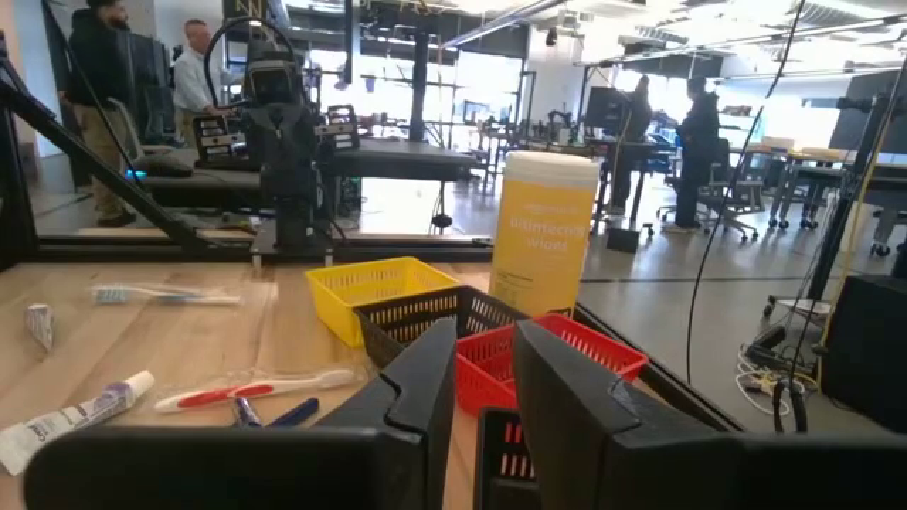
**Question:** If the arm jogs its gripper a bit to the right in the camera image, does that move it away from or toward the tube @ (23, 438)?
a. toward
b. away from
**Answer:** b

**Question:** Cropping in from just one edge, from which edge, bottom or top, would the tall yellow canister @ (549, 179) survive longer than the tube @ (23, 438)?
a. bottom
b. top
**Answer:** a

**Question:** Sweeping the tall yellow canister @ (549, 179) closer to the tube @ (23, 438): fingers go on which side of the tall yellow canister @ (549, 179), left or right, in the camera view?
a. left
b. right
**Answer:** b

